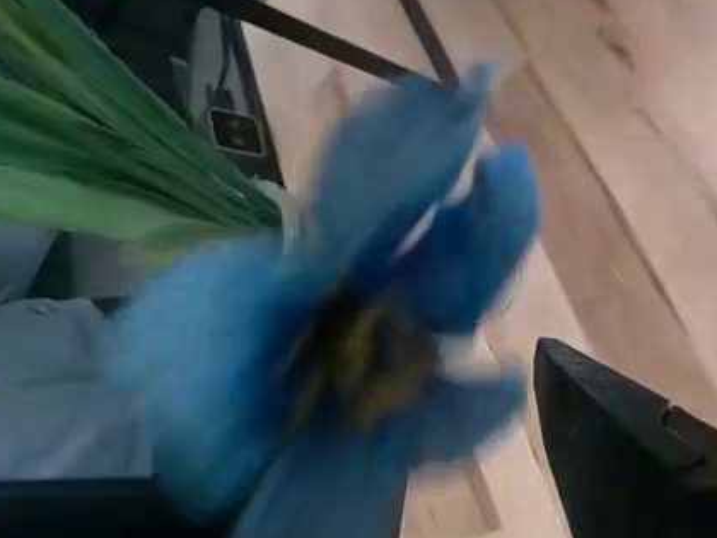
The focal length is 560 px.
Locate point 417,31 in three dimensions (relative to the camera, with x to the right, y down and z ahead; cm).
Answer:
(3.9, -15.4, 35.3)

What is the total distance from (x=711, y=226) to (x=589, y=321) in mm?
68

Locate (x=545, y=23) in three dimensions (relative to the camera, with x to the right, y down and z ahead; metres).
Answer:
(0.099, -0.131, 0.280)

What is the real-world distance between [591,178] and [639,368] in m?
0.092

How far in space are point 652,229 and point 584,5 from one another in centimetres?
12.1

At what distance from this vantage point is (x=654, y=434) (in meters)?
0.062

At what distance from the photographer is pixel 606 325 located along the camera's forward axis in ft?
0.802

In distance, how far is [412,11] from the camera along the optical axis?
0.359 meters

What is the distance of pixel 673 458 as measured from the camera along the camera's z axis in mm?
57

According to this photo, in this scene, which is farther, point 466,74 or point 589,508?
point 466,74

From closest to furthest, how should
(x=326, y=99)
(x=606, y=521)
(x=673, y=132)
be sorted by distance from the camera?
(x=606, y=521)
(x=673, y=132)
(x=326, y=99)

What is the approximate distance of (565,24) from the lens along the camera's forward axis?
0.271 meters

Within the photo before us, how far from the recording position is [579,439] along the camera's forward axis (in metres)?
0.078

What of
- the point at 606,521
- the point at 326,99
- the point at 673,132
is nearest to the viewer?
the point at 606,521

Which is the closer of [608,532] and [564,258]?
[608,532]

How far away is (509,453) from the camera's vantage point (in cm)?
27.9

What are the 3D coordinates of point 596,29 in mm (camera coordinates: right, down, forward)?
(118, -118, 258)

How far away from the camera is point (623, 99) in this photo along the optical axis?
0.803 feet

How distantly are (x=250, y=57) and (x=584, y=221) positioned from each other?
373mm

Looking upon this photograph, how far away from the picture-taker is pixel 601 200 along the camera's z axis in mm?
251

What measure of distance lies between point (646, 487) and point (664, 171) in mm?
209

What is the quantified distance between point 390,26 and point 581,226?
0.205m

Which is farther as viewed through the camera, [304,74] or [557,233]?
[304,74]
